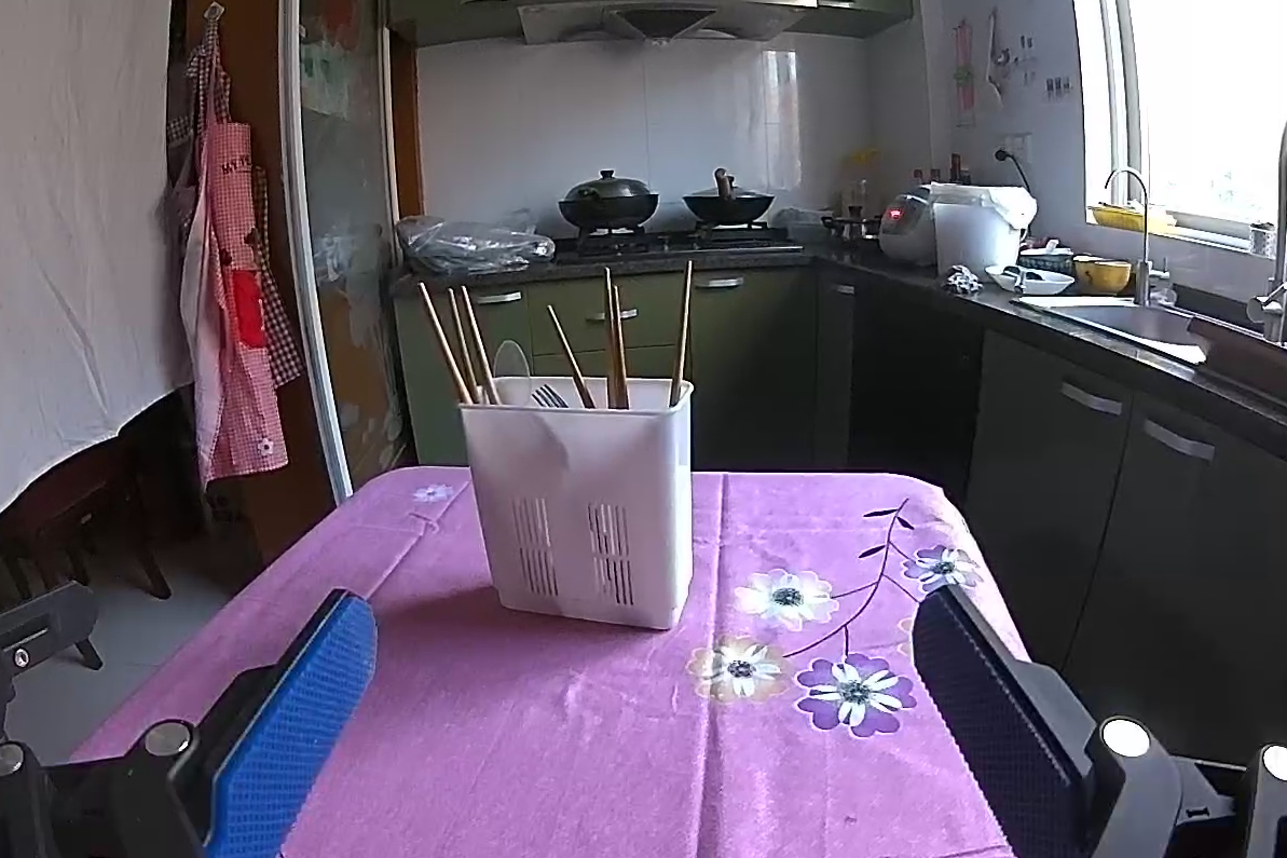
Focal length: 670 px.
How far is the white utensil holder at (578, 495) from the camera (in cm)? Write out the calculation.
Physical size ≈ 14.0 cm
Edge pixels: (477, 502), (689, 502)
Size in the image = 689 − 477 = 212 px
Distance from the camera = focal length × physical size / size in the image = 670 × 14.0 / 212 = 44.2 cm
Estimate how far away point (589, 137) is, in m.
2.25
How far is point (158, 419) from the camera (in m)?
1.88
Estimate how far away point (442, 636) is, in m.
0.43
